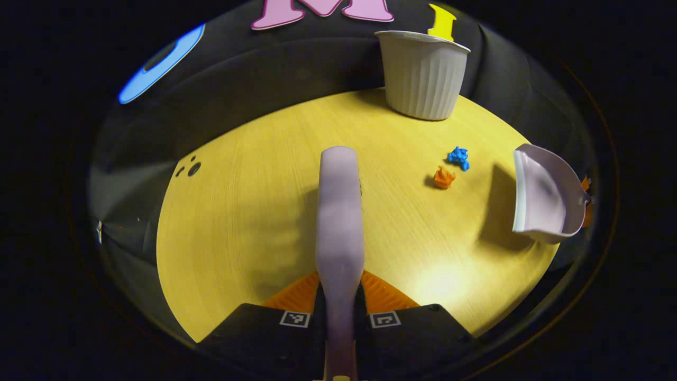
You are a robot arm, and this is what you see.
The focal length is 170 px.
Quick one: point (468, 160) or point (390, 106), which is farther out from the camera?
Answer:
Point (390, 106)
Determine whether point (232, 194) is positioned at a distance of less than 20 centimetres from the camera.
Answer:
No
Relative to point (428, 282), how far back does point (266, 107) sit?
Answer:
22.6 centimetres
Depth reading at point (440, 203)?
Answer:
18.9 centimetres
